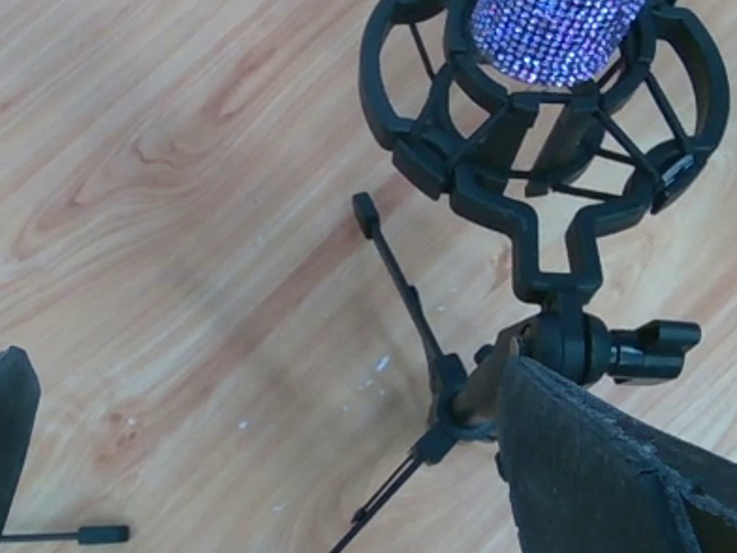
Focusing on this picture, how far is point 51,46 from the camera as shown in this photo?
1.354 ft

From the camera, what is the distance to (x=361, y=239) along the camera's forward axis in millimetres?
395

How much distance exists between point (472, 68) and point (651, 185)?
0.06 m

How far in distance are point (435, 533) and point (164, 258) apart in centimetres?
17.7

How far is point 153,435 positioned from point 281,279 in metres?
0.09

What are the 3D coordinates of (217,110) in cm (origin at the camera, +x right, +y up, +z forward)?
(-7.8, 8.5, 40.9)

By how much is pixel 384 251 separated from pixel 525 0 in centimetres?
19.8

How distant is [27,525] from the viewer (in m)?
0.35

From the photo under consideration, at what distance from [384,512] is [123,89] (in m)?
0.24

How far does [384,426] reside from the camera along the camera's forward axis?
0.37 meters

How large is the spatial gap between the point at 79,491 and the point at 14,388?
245mm

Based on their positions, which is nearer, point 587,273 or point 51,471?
point 587,273

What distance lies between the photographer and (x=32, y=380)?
14.6cm

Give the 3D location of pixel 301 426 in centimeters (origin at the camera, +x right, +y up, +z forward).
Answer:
(-3.1, -6.8, 36.9)

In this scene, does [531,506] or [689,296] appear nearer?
[531,506]

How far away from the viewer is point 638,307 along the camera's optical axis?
39.5 cm

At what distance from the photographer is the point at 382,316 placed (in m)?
0.39

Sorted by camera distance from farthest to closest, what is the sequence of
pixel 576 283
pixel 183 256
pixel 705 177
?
pixel 705 177 → pixel 183 256 → pixel 576 283

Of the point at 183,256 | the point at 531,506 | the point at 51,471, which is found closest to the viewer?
the point at 531,506

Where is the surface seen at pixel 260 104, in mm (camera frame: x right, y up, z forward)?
(-56, 88, 411)

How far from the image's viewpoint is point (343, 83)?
0.42 m

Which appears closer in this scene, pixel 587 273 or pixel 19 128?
pixel 587 273

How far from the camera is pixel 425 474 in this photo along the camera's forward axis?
36.7 centimetres
